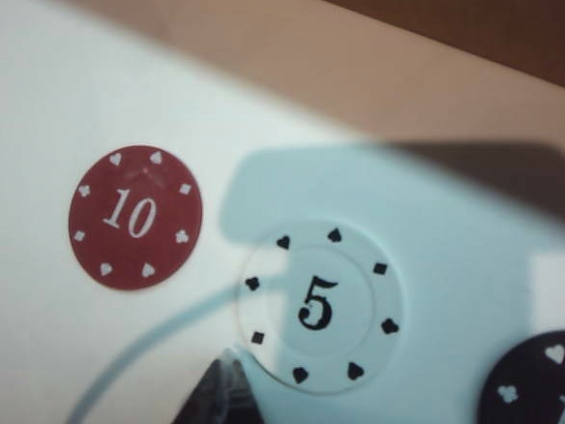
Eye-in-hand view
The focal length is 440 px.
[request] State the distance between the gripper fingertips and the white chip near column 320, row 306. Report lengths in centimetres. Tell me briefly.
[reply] Roughly 2.5 centimetres.
